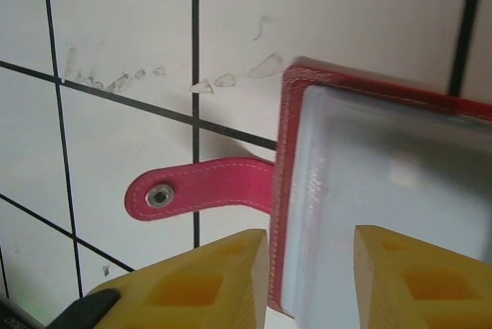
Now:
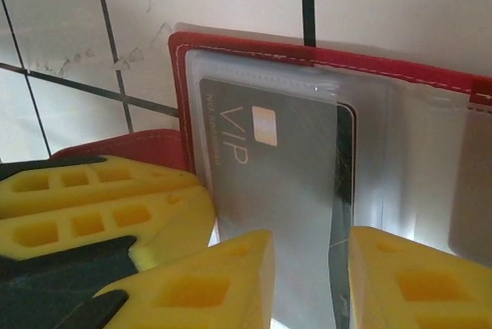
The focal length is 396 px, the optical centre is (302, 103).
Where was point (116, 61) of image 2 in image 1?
[195, 83]
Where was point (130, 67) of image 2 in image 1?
[213, 91]
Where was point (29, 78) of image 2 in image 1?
[61, 88]
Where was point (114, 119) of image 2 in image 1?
[175, 142]
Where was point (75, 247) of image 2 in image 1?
hidden
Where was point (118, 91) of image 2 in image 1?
[189, 114]
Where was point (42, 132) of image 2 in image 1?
[63, 147]
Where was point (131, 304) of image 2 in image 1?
on the gripper
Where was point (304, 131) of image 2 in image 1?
[452, 178]
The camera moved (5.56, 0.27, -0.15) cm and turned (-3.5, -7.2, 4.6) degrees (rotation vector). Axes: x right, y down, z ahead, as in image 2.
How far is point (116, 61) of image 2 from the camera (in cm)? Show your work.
In image 1: (195, 83)
Lens distortion: small
With the camera's turn undone = (195, 83) rotated by (3.5, 7.2, -4.6) degrees = (244, 66)
Shift in x = 244 − 116 = 128 px
Pixels from centre = 244 − 302 = -58 px
Depth = (focal length × move right − pixels from centre × move ahead) ÷ shift = (396 × 5.56 − (-58) × (-0.15)) ÷ 128 = (2201.76 − 8.7) ÷ 128 = 2193.06 ÷ 128 = 17.1 cm
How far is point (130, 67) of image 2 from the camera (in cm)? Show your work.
In image 1: (213, 91)
Lens distortion: small
With the camera's turn undone = (213, 91) rotated by (3.5, 7.2, -4.6) degrees = (262, 72)
Shift in x = 262 − 130 = 132 px
Pixels from centre = 262 − 302 = -40 px
Depth = (focal length × move right − pixels from centre × move ahead) ÷ shift = (396 × 5.56 − (-40) × (-0.15)) ÷ 132 = (2201.76 − 6) ÷ 132 = 2195.76 ÷ 132 = 16.6 cm
